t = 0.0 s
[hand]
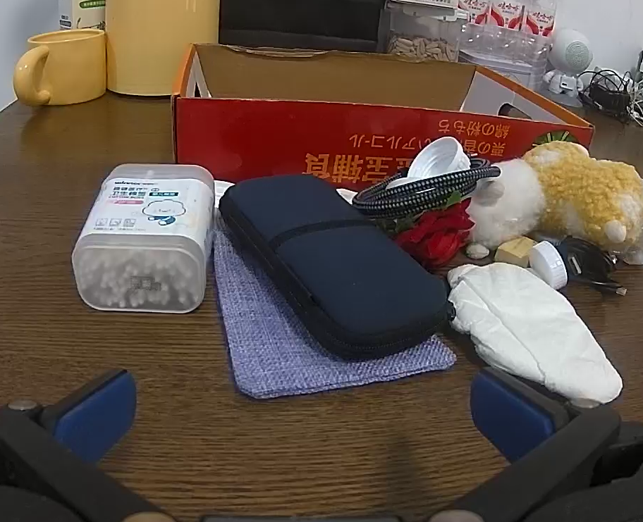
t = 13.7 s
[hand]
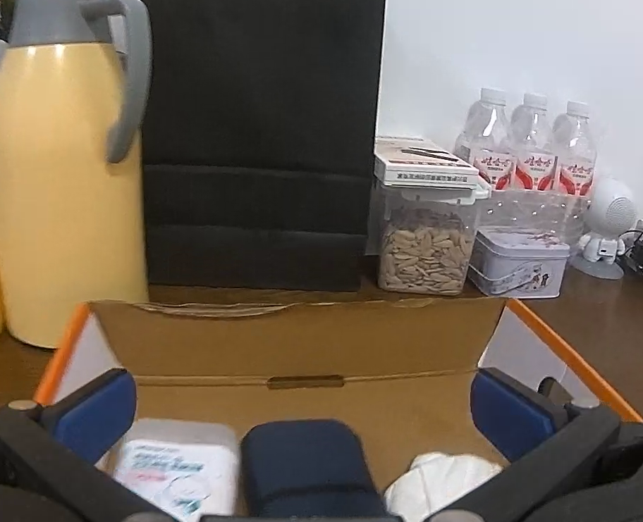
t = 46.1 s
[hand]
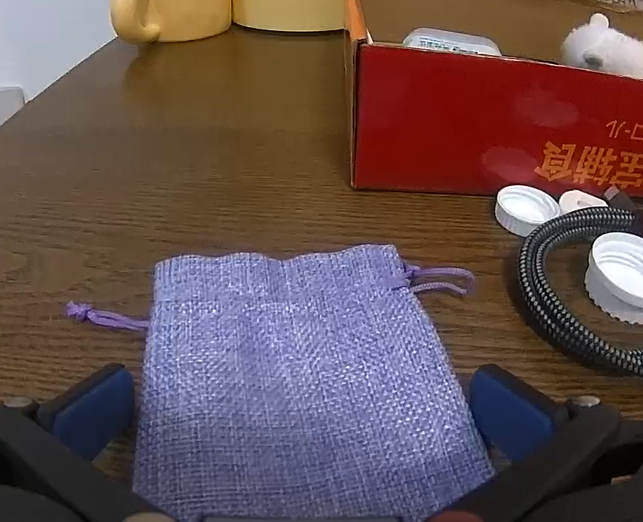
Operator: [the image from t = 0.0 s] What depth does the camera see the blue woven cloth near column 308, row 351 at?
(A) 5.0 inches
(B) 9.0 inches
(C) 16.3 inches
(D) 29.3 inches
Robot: B
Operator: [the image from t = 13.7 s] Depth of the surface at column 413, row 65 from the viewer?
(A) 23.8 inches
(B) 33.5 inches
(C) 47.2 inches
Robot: A
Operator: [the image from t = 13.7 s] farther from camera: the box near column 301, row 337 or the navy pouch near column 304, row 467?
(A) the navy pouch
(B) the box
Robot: B
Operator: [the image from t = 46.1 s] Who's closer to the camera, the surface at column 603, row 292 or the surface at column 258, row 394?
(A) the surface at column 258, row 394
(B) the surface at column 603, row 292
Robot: A
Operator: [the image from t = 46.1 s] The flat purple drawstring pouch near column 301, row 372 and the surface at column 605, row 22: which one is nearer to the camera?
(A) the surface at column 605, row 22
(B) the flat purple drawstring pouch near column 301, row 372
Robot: B
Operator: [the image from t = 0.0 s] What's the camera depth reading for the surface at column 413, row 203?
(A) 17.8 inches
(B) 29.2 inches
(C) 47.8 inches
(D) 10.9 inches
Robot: D
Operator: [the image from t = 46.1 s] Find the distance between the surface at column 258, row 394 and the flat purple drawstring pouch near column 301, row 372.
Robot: 0.6 inches
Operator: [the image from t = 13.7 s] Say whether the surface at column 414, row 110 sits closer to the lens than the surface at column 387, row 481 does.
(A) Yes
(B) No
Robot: B
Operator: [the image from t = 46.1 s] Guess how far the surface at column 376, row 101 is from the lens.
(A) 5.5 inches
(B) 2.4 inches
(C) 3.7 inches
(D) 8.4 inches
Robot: D
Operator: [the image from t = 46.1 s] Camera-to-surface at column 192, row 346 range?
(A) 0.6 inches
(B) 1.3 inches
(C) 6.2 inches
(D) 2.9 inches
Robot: C
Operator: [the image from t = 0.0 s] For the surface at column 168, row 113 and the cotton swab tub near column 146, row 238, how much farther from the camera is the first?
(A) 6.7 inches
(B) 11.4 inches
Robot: B
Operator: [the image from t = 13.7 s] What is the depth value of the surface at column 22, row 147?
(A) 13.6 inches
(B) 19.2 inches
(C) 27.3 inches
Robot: A
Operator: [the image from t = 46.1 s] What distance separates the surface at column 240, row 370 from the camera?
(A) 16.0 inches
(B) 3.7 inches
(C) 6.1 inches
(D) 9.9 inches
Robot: C
